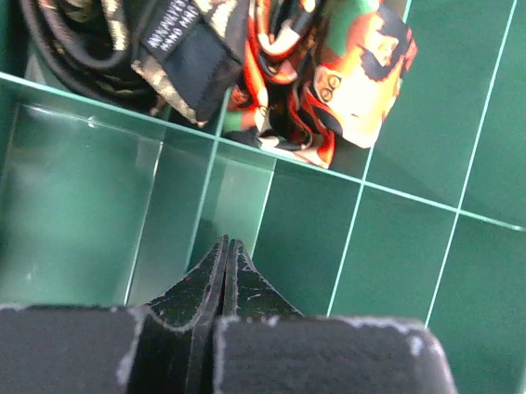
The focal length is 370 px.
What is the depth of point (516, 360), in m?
0.18
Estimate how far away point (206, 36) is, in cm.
11.3
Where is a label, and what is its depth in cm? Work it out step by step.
Position in the image: (181, 15)
Edges: (150, 50), (191, 1)
Span in pixels = sqrt((191 - 150)^2 + (50 - 1)^2) = 64 px
Real span: about 1.9 cm
Distance = focal length * real span / span in pixels = 370 * 1.9 / 64 = 11.0 cm
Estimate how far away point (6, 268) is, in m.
0.18
